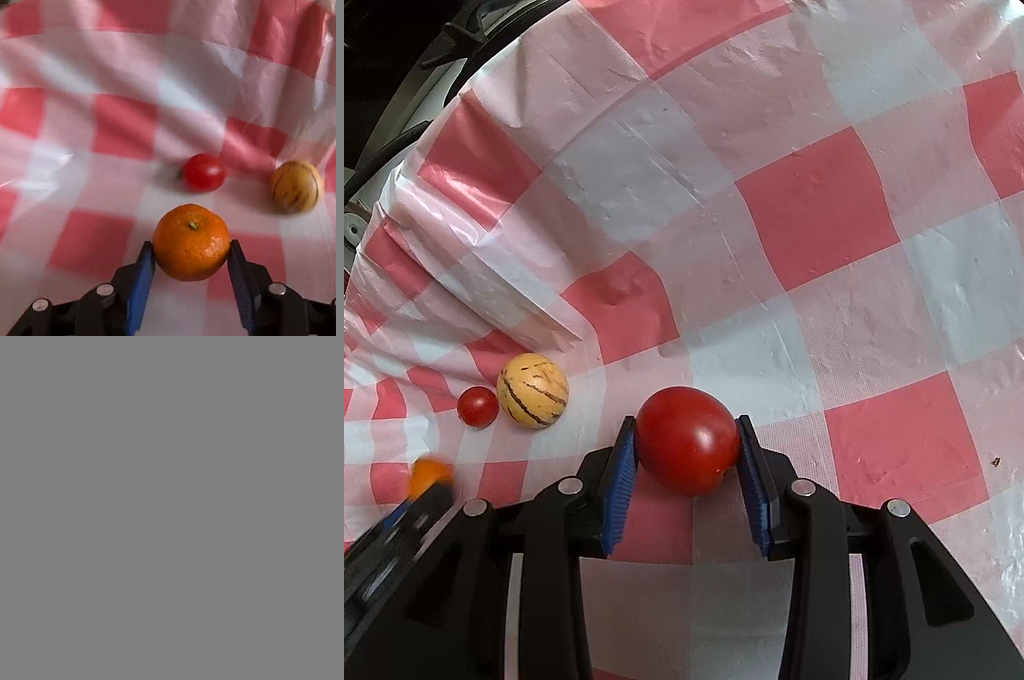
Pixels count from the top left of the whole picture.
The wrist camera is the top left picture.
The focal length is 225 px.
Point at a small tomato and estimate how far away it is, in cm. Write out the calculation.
Position in the image: (203, 177)
Opposite edges: (186, 187), (219, 161)
Size in pixels = √((219 - 186)² + (187 - 161)²) = 42 px
Actual size ≈ 3.2 cm
Distance from the camera = focal length · actual size / size in pixels = 225 · 3.2 / 42 = 17.1 cm
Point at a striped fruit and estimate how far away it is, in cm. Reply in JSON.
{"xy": [296, 186], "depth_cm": 15.3}
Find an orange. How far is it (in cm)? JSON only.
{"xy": [191, 242], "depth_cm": 10.2}
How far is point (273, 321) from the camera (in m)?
0.064
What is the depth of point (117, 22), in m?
0.120
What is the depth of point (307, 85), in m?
0.137
